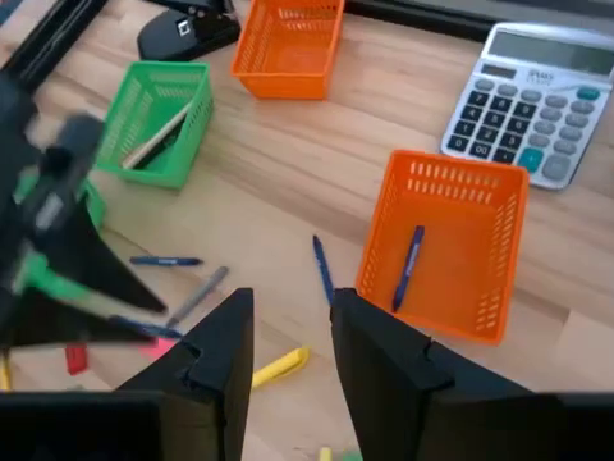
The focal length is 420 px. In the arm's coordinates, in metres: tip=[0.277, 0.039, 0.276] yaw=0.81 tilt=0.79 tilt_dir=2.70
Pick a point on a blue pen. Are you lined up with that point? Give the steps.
Blue pen: pixel (408, 268)
Going straight down, the gripper lands at: (367, 372)
Offset right in the picture ≈ 0.045 m
Offset up in the picture ≈ 0.091 m
Picture right, in the arm's axes = (cos(yaw), sin(yaw)) = (cos(0.81), sin(0.81)) = (0.689, 0.724)
Picture up, in the arm's axes = (-sin(yaw), cos(yaw)) = (-0.724, 0.689)
Move = offset right × picture right + offset up × picture up = 0.045 × (0.689, 0.724) + 0.091 × (-0.724, 0.689) = (-0.035, 0.095) m
Target = tip + move = (0.277, 0.039) + (-0.035, 0.095) = (0.242, 0.134) m
Distance to move = √((-0.035)² + 0.095²) = 0.101 m
Lined up (within 0.02 m)? 0.101 ≥ 0.02, so no
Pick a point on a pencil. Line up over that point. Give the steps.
Pencil: pixel (159, 135)
Going straight down, the gripper lands at: (367, 372)
Offset right in the picture ≈ -0.223 m
Offset up in the picture ≈ 0.278 m
Picture right, in the arm's axes = (cos(yaw), sin(yaw)) = (cos(0.81), sin(0.81)) = (0.689, 0.724)
Picture up, in the arm's axes = (-sin(yaw), cos(yaw)) = (-0.724, 0.689)
Move = offset right × picture right + offset up × picture up = -0.223 × (0.689, 0.724) + 0.278 × (-0.724, 0.689) = (-0.355, 0.030) m
Target = tip + move = (0.277, 0.039) + (-0.355, 0.030) = (-0.078, 0.069) m
Distance to move = √((-0.355)² + 0.030²) = 0.356 m
Lined up already (within 0.02 m)? 0.356 ≥ 0.02, so no
